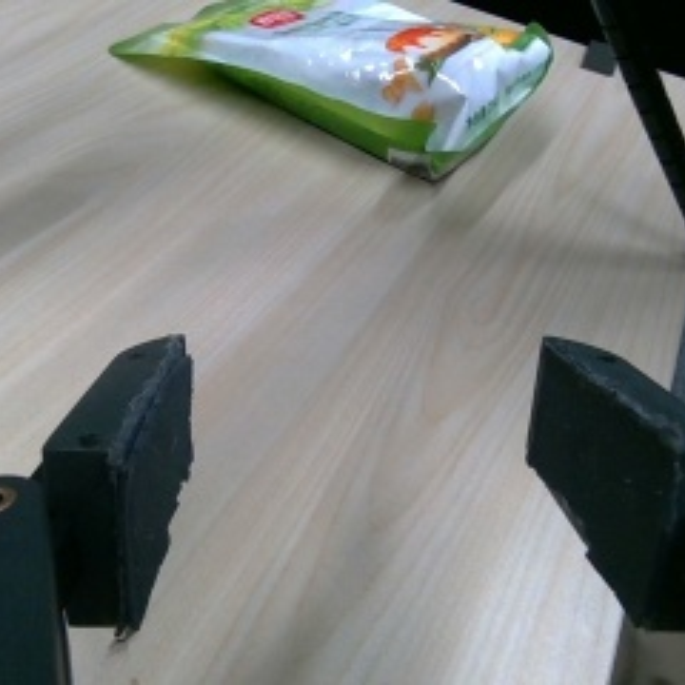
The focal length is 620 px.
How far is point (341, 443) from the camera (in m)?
0.19
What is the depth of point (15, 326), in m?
0.21
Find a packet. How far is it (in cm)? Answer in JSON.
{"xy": [412, 84], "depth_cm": 27.2}
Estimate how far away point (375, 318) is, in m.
0.23
